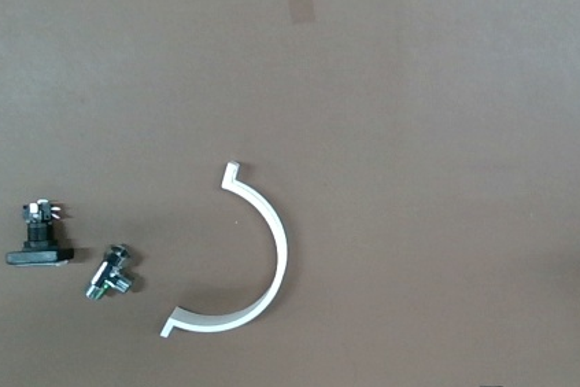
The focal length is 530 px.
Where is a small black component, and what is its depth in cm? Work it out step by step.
Pixel: (41, 250)
Endpoints: (39, 199), (39, 265)
Size in the image = 265 - 199 = 66 px
Actual size ~ 6.5 cm
Depth = focal length * actual size / size in the image = 530 * 6.5 / 66 = 52.2 cm
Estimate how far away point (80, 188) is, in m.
0.536
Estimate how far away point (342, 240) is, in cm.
55.6
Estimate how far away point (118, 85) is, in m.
0.522
